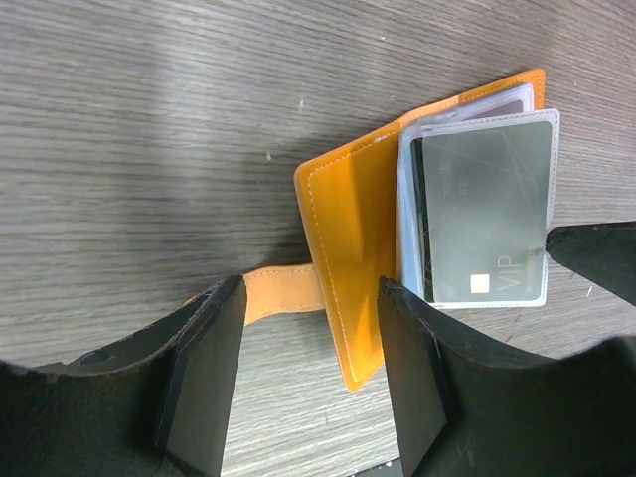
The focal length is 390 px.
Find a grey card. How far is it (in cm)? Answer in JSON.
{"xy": [487, 184], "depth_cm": 16.5}
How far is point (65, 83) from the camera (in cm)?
11.1
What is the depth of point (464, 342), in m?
0.084
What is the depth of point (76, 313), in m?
0.129
